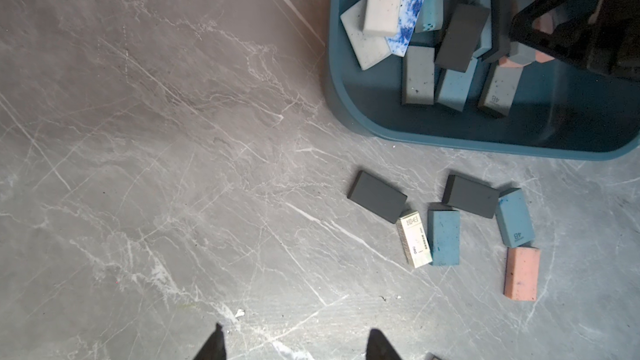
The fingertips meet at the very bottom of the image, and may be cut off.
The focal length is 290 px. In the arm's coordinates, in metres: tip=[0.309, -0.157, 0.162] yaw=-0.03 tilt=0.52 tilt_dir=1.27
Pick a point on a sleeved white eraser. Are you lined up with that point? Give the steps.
Sleeved white eraser: pixel (370, 48)
Going straight down, the gripper lands at: (271, 250)
Offset right in the image ≈ 0.077 m
Offset up in the image ≈ 0.150 m
Image right, in the arm's axes = (cos(yaw), sin(yaw)) = (cos(-0.03), sin(-0.03)) = (1.000, -0.030)
Image up, in the arm's axes = (-sin(yaw), cos(yaw)) = (0.030, 1.000)
Move = offset right × image right + offset up × image up = 0.077 × (1.000, -0.030) + 0.150 × (0.030, 1.000) = (0.082, 0.148) m
Target = tip + move = (0.309, -0.157) + (0.082, 0.148) = (0.391, -0.009) m
Length of the move = √(0.082² + 0.148²) = 0.169 m
Lined up (within 0.02 m)? 0.169 ≥ 0.02, so no
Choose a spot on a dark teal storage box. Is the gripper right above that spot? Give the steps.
Dark teal storage box: pixel (580, 114)
Going straight down, the gripper lands at: (271, 250)
Offset right in the image ≈ 0.265 m
Offset up in the image ≈ 0.106 m
Image right, in the arm's axes = (cos(yaw), sin(yaw)) = (cos(-0.03), sin(-0.03)) = (1.000, -0.030)
Image up, in the arm's axes = (-sin(yaw), cos(yaw)) = (0.030, 1.000)
Move = offset right × image right + offset up × image up = 0.265 × (1.000, -0.030) + 0.106 × (0.030, 1.000) = (0.268, 0.098) m
Target = tip + move = (0.309, -0.157) + (0.268, 0.098) = (0.577, -0.059) m
Length of the move = √(0.268² + 0.098²) = 0.285 m
Lined up (within 0.02 m)? 0.285 ≥ 0.02, so no
